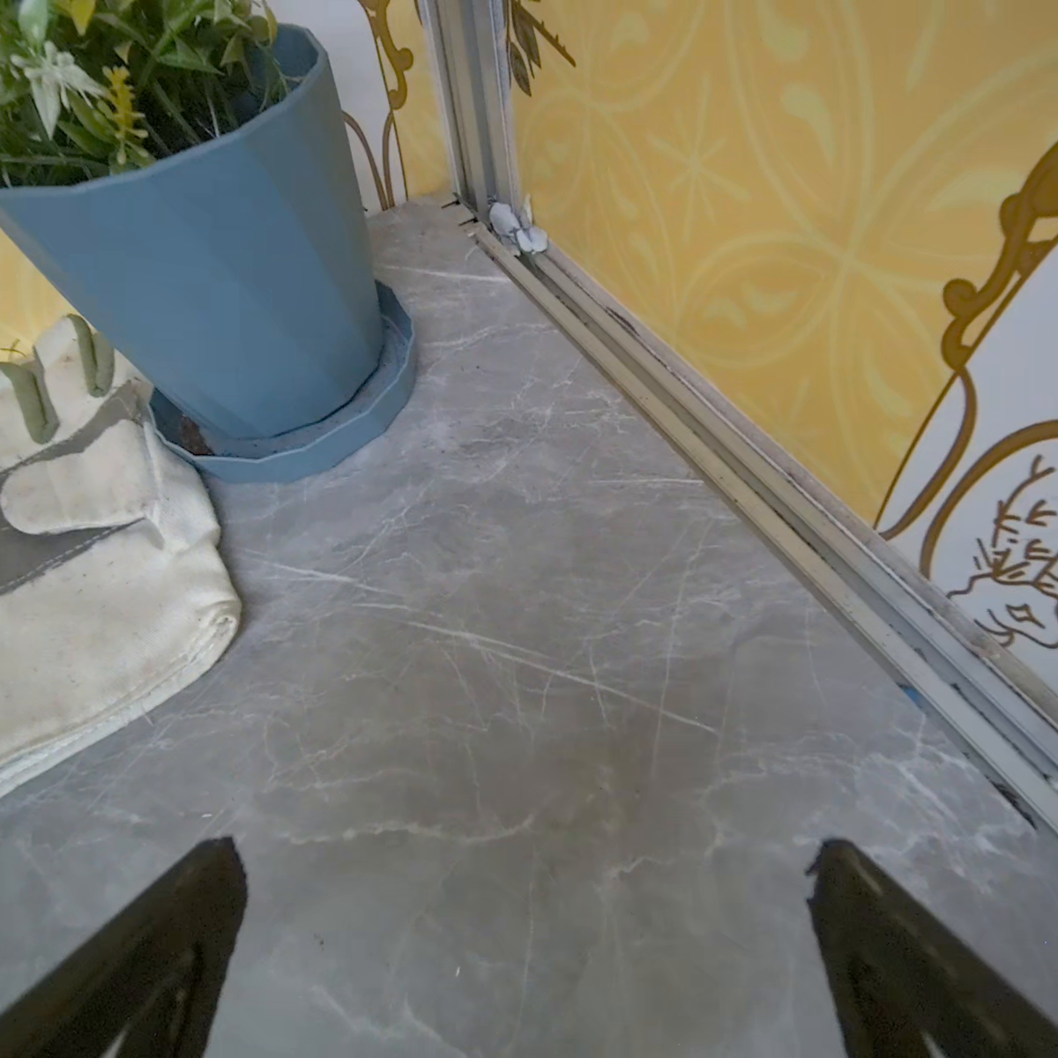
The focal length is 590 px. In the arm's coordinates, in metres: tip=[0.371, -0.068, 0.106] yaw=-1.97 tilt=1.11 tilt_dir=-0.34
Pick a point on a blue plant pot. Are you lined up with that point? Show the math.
Blue plant pot: pixel (215, 274)
Where the gripper would land if lowered straight down: (555, 939)
Error right in the image ~ -0.111 m
Error up in the image ~ 0.182 m
Image right, in the arm's axes = (cos(yaw), sin(yaw)) = (cos(-1.97), sin(-1.97)) = (-0.389, -0.921)
Image up, in the arm's axes = (-sin(yaw), cos(yaw)) = (0.921, -0.389)
Move = error right * image right + error up * image up = -0.111 * (-0.389, -0.921) + 0.182 * (0.921, -0.389) = (0.211, 0.031) m
New position = tip + move = (0.371, -0.068) + (0.211, 0.031) = (0.582, -0.037) m
Length of the move = sqrt(0.211**2 + 0.031**2) = 0.213 m
Lined up (within 0.02 m)? 0.213 >= 0.02, so no
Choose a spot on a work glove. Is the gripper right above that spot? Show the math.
Work glove: pixel (40, 585)
Where the gripper would land if lowered straight down: (555, 939)
Error right in the image ~ -0.221 m
Error up in the image ~ 0.122 m
Image right, in the arm's axes = (cos(yaw), sin(yaw)) = (cos(-1.97), sin(-1.97)) = (-0.389, -0.921)
Image up, in the arm's axes = (-sin(yaw), cos(yaw)) = (0.921, -0.389)
Move = error right * image right + error up * image up = -0.221 * (-0.389, -0.921) + 0.122 * (0.921, -0.389) = (0.198, 0.156) m
New position = tip + move = (0.371, -0.068) + (0.198, 0.156) = (0.569, 0.088) m
Length of the move = sqrt(0.198**2 + 0.156**2) = 0.252 m
Lined up (within 0.02 m)? 0.252 >= 0.02, so no
